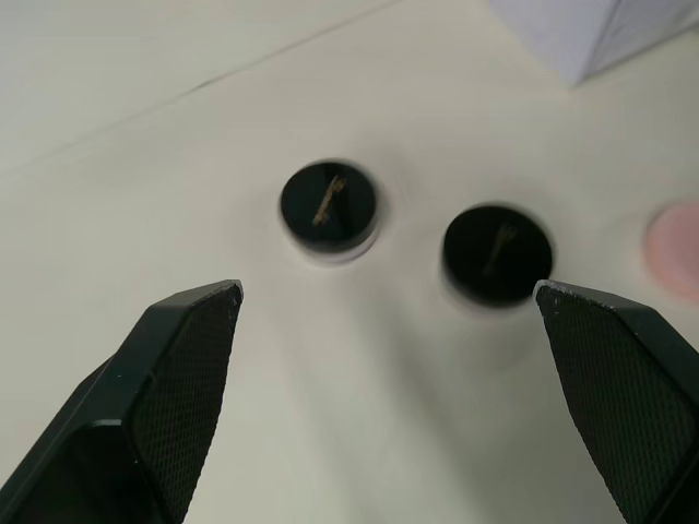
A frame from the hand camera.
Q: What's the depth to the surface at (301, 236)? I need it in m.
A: 0.224 metres
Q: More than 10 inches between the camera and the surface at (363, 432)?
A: No
